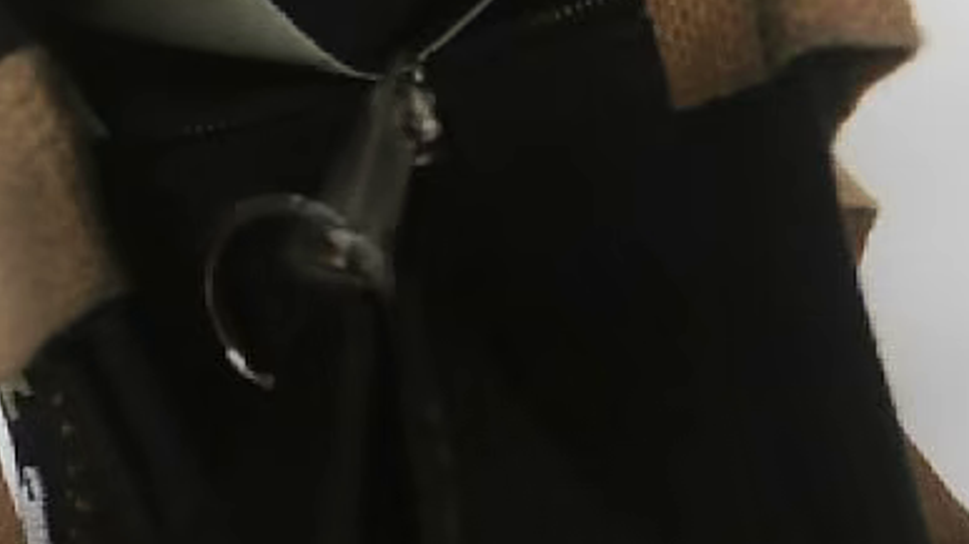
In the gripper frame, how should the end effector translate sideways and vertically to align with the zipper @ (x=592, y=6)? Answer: 2.2 centimetres right / 3.2 centimetres up.
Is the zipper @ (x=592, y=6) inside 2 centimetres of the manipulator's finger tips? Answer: No.
